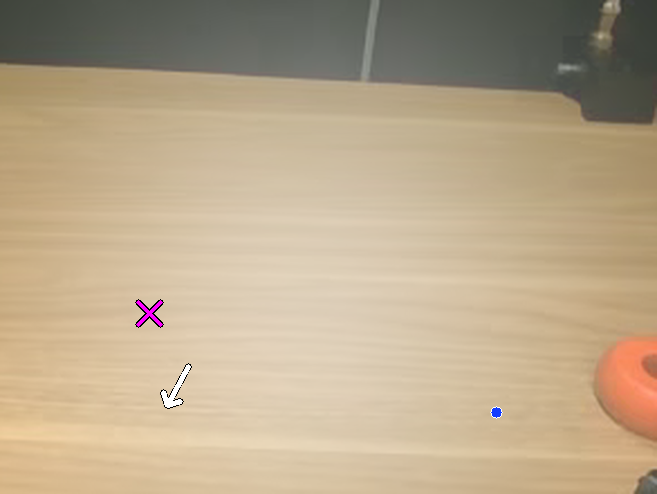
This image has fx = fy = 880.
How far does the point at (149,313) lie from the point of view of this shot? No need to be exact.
367 millimetres
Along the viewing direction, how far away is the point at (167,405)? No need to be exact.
322 millimetres
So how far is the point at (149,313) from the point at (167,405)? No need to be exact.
57 millimetres
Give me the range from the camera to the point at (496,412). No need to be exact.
345 millimetres
